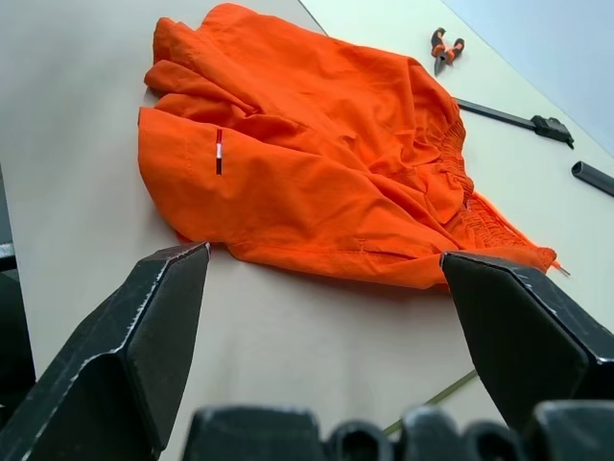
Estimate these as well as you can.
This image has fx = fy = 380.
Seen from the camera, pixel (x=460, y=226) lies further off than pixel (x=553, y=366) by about 272 millimetres.
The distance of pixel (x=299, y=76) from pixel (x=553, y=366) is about 402 millimetres.
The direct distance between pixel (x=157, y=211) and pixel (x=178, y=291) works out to 202 millimetres.
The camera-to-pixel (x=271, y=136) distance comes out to 307 millimetres.
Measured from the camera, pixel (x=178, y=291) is 76 millimetres away.
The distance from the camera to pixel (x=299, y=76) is 417 millimetres.
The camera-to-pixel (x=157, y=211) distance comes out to 263 millimetres.
